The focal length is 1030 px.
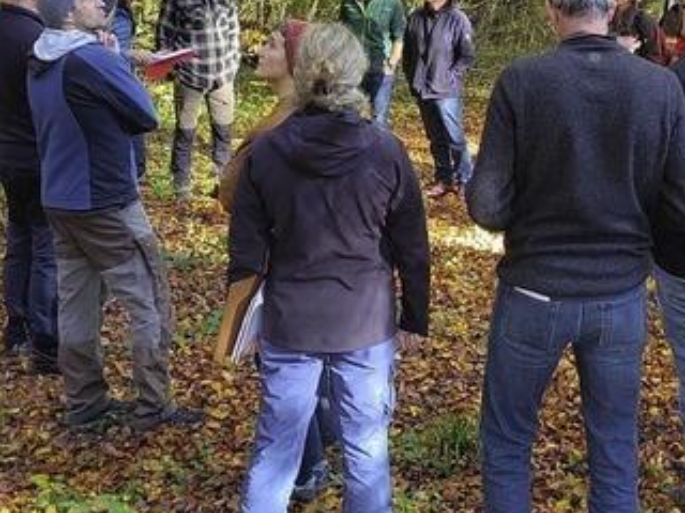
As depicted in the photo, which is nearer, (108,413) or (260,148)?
(260,148)

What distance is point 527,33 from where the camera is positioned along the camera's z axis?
16.6m

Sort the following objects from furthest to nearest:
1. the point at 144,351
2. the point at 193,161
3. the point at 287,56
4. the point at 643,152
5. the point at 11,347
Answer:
the point at 193,161 > the point at 11,347 > the point at 144,351 > the point at 287,56 > the point at 643,152

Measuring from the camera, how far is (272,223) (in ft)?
11.7

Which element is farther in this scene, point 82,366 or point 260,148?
point 82,366

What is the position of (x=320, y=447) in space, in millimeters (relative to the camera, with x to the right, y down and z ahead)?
(-94, 852, 4667)

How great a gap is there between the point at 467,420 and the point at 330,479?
2.71 ft

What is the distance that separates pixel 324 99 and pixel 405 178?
1.30 feet

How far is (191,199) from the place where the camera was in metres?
9.51

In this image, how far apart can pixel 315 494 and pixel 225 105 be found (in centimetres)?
553

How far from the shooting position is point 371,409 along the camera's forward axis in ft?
11.9

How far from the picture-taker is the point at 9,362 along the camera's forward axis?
20.7 ft

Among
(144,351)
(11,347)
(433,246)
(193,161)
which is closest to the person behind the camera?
(144,351)

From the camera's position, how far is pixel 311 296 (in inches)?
138

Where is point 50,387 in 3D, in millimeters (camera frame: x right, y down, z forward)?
(-1574, 716, 5904)

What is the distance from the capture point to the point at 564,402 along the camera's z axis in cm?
563

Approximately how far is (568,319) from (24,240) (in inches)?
148

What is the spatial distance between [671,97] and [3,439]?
3.73 m

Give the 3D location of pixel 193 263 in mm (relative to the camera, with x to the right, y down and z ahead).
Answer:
(-1088, 54, 7882)

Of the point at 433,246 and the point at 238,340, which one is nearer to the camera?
the point at 238,340

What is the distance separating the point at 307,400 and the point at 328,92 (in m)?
1.06

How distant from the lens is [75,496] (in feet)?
15.5

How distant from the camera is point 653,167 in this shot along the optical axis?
327 centimetres
